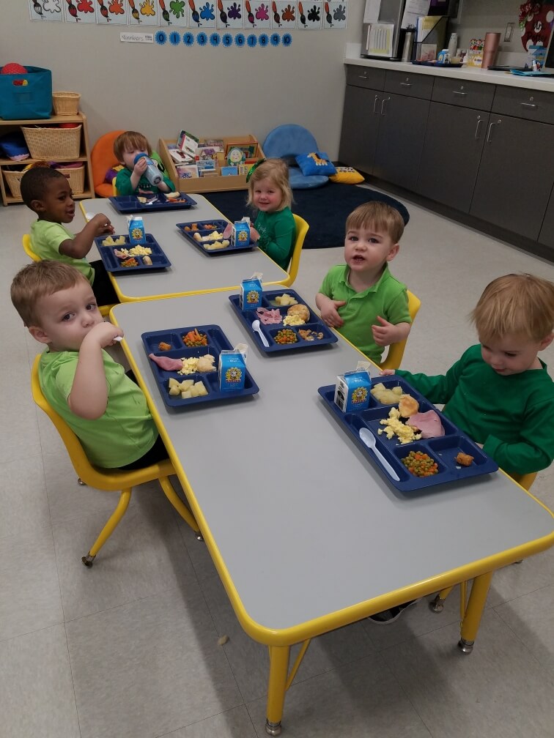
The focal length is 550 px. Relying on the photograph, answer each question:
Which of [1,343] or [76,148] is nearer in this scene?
[1,343]

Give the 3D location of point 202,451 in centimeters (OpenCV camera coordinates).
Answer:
(-15, 16, 109)

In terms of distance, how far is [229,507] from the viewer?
0.96m

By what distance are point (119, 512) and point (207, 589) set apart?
32cm

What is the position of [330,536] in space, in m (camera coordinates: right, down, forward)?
(0.09, 0.28, 0.92)

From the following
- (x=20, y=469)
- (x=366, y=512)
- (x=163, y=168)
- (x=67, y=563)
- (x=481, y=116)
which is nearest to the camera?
(x=366, y=512)

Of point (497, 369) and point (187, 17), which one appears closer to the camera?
point (497, 369)

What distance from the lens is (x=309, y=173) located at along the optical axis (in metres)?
5.12

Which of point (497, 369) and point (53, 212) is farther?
point (53, 212)

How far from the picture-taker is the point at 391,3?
4.76 meters

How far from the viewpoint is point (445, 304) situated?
3156 mm

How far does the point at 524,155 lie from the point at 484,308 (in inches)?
121

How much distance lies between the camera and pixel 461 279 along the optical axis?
3.49 m

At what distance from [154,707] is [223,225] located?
1704mm

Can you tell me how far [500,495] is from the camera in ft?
3.33

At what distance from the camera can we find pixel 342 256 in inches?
144

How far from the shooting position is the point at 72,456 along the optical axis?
51.1 inches

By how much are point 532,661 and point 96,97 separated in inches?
191

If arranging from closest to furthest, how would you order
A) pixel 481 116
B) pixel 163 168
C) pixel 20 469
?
1. pixel 20 469
2. pixel 163 168
3. pixel 481 116

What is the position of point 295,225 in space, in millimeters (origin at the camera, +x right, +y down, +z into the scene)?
(77, -594, 2299)

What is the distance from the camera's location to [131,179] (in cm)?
275

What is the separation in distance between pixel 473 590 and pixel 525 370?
510 millimetres

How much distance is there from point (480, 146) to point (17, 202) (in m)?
3.56
